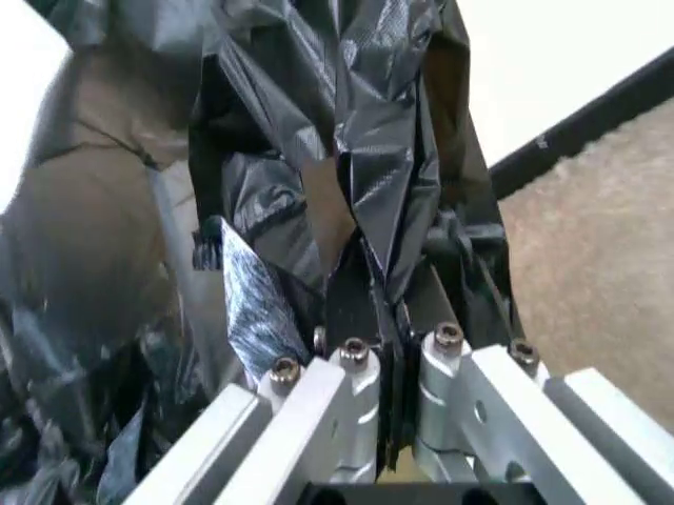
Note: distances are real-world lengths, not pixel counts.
The spot at (615, 165) and the spot at (490, 146) are 15.5 centimetres apart.
The spot at (651, 394) and the spot at (660, 299) are 7.9 centimetres apart.
The spot at (499, 73) and the spot at (577, 214) are 17.7 centimetres apart.
Along the camera's viewing axis, the spot at (615, 165) is 44.1 centimetres out.
Out of the spot at (660, 299) and the spot at (571, 156), closest to the camera is the spot at (660, 299).
